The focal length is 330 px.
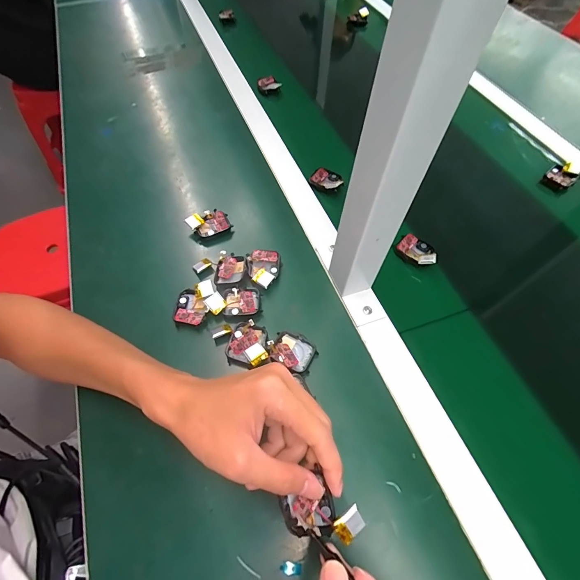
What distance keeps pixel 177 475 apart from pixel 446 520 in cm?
23.6

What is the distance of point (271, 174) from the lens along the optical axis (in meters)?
0.469

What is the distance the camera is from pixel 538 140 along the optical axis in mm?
544

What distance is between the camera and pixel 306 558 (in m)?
0.265

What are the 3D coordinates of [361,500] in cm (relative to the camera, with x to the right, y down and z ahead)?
(6.2, 18.6, 29.1)

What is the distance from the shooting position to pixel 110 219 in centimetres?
45.0

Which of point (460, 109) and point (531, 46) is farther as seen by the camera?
point (531, 46)

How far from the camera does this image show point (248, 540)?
0.892ft

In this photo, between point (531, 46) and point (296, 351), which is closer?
point (296, 351)

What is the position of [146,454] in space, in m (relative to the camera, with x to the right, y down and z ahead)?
(-0.133, 0.151, 0.297)

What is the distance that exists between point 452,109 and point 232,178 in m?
0.337

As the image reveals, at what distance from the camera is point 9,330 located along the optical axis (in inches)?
11.48

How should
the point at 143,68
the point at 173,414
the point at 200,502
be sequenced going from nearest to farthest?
the point at 173,414, the point at 200,502, the point at 143,68

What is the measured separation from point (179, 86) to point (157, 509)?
64.1cm

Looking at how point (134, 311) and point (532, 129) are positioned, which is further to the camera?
point (532, 129)

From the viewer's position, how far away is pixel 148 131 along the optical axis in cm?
55.1

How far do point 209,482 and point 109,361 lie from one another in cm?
13.7

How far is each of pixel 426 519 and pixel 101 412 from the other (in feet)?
1.000

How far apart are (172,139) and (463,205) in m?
0.545

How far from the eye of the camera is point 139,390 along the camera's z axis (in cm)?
25.5

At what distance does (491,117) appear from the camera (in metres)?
0.558

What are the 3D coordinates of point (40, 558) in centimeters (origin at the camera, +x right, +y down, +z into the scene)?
(-29.1, 31.2, 37.0)

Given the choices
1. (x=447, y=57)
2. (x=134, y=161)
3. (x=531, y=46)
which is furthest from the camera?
(x=531, y=46)
